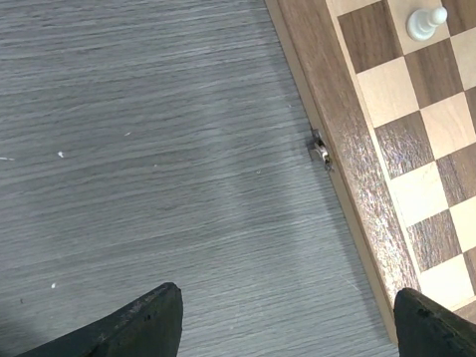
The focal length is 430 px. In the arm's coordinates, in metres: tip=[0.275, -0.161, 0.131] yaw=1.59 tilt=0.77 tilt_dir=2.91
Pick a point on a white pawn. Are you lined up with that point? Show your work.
White pawn: at (426, 19)
Where the gripper would land if lowered straight down: (243, 246)
Gap right in the picture ≈ 0.097 m
Gap up in the picture ≈ 0.127 m
Picture right, in the arm's axes = (cos(yaw), sin(yaw)) = (cos(1.59), sin(1.59)) = (-0.019, 1.000)
Picture up, in the arm's axes = (-sin(yaw), cos(yaw)) = (-1.000, -0.019)
Move = gap right · picture right + gap up · picture up = 0.097 · (-0.019, 1.000) + 0.127 · (-1.000, -0.019) = (-0.129, 0.095) m
Target = tip + move = (0.275, -0.161) + (-0.129, 0.095) = (0.146, -0.066) m
Length of the move = √((-0.129)² + 0.095²) = 0.160 m
Lined up (within 0.02 m)? 0.160 ≥ 0.02, so no
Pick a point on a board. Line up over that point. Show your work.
Board: at (441, 115)
Where the gripper would land if lowered straight down: (243, 246)
Gap right in the picture ≈ 0.111 m
Gap up in the picture ≈ 0.078 m
Picture right, in the arm's axes = (cos(yaw), sin(yaw)) = (cos(1.59), sin(1.59)) = (-0.019, 1.000)
Picture up, in the arm's axes = (-sin(yaw), cos(yaw)) = (-1.000, -0.019)
Move = gap right · picture right + gap up · picture up = 0.111 · (-0.019, 1.000) + 0.078 · (-1.000, -0.019) = (-0.080, 0.110) m
Target = tip + move = (0.275, -0.161) + (-0.080, 0.110) = (0.195, -0.051) m
Length of the move = √((-0.080)² + 0.110²) = 0.136 m
Lined up to begin with (within 0.02 m)? 0.136 ≥ 0.02, so no
